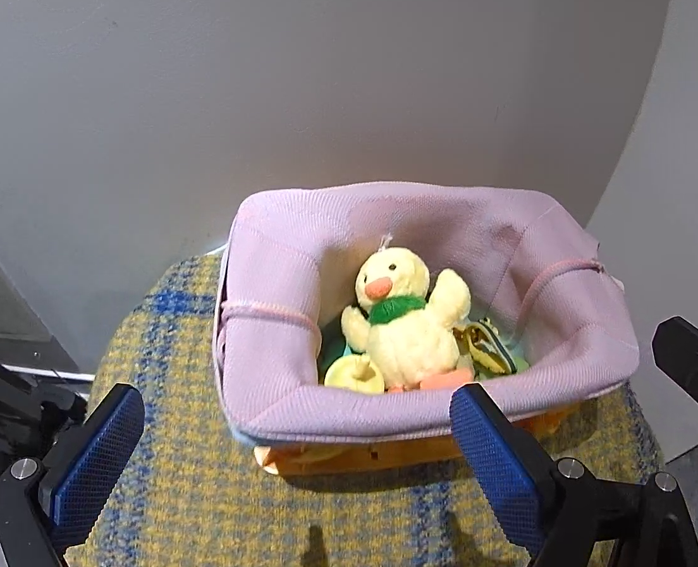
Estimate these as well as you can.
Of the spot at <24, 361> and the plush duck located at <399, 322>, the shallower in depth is the plush duck located at <399, 322>.
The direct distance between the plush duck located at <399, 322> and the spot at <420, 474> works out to 0.140 metres.
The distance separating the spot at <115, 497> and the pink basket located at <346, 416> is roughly 0.230 metres.
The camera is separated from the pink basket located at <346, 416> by 0.196 metres.
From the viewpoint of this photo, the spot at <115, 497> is 0.248 metres away.
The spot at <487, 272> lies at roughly 0.348 metres from the camera.
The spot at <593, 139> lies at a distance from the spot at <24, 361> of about 1.029 metres.
